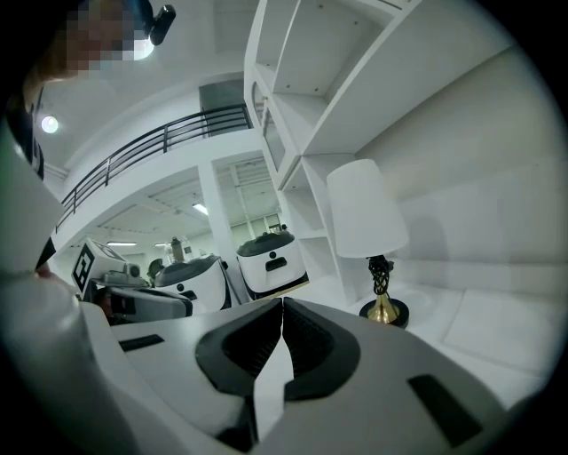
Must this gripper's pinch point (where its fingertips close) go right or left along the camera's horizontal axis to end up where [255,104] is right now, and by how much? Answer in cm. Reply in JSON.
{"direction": "left", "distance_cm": 16.0}

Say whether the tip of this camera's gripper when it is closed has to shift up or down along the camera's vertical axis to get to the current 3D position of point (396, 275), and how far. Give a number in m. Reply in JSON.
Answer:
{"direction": "down", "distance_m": 0.117}

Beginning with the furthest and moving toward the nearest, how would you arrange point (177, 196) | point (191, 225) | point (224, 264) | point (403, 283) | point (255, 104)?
point (191, 225), point (177, 196), point (224, 264), point (255, 104), point (403, 283)

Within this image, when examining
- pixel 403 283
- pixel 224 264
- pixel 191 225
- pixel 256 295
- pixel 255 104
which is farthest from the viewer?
pixel 191 225

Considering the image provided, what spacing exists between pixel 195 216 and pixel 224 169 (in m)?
1.77

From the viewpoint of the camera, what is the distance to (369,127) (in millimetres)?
285

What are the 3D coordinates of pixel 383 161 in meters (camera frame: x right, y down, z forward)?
(0.329, -0.223, 0.359)

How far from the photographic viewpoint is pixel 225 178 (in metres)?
2.42

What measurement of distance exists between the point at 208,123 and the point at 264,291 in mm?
2848

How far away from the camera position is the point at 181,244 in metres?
1.03

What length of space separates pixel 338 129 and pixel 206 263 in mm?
1122

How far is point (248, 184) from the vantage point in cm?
309.4

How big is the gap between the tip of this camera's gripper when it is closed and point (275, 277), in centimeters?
93.1

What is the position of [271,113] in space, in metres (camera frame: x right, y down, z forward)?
(-0.053, -0.449, 0.429)

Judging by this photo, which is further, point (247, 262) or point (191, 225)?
point (191, 225)

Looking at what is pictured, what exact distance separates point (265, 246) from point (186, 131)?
2.62 meters

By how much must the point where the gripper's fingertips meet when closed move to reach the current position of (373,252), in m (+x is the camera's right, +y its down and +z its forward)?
(0.159, -0.011, 0.098)

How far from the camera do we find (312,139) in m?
0.30

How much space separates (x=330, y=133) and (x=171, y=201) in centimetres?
326.9

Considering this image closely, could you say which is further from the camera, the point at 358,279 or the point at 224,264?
the point at 224,264

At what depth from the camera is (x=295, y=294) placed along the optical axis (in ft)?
1.92

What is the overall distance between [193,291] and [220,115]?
9.201 feet

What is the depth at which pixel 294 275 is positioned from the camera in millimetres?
1015

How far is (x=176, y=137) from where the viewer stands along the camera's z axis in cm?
176.9

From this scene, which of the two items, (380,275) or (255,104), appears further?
(255,104)

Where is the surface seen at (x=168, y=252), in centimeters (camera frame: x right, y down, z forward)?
(-104.9, 21.9, 97.8)

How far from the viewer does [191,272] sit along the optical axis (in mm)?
819
